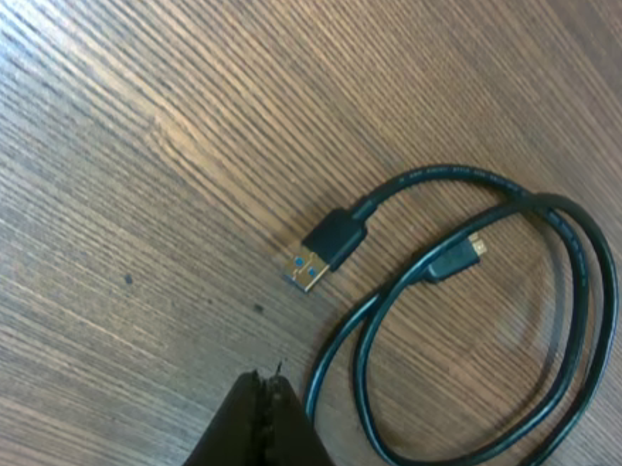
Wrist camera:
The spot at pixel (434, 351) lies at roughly 20.3 centimeters from the camera.
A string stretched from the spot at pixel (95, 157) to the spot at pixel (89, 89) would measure 2.0 centimeters.
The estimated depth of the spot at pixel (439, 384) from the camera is 20.9 centimeters.
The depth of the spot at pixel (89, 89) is 12.9 centimeters.
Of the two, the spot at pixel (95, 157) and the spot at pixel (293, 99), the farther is the spot at pixel (293, 99).
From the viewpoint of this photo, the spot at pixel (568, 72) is 19.8 centimeters away.
